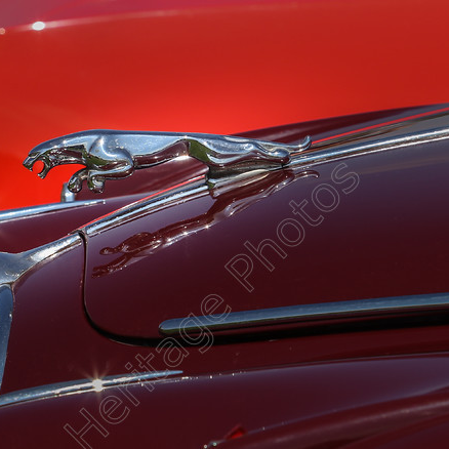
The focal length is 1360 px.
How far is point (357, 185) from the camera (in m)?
0.906
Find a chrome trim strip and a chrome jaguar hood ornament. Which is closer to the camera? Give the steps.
Chrome trim strip: pixel (75, 386), depth ≈ 80.0 cm
Chrome jaguar hood ornament: pixel (152, 153), depth ≈ 92.1 cm
Compare the depths: 80.0 < 92.1
Closer: chrome trim strip
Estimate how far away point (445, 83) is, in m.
1.124
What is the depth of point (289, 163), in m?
0.958
